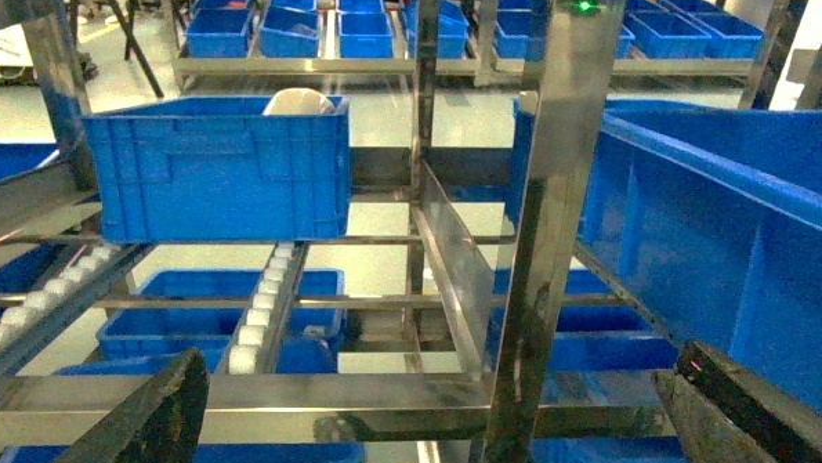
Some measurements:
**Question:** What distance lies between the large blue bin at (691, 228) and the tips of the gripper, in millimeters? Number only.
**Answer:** 443

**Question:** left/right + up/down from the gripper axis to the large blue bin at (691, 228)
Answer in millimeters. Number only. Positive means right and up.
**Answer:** 242, -159

